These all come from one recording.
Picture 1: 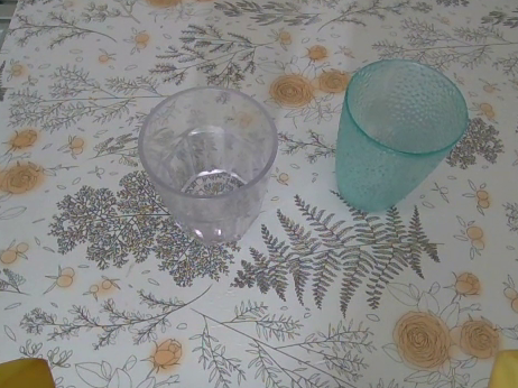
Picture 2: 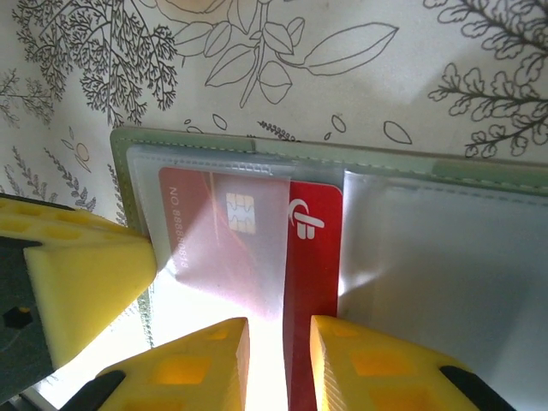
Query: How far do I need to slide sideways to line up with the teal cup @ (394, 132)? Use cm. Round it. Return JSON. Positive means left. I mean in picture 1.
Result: {"left_cm": -10}
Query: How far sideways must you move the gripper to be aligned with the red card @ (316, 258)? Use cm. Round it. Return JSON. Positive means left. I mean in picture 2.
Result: {"left_cm": -1}
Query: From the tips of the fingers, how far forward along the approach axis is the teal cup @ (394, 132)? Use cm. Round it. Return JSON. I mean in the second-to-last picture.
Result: {"value_cm": 26}
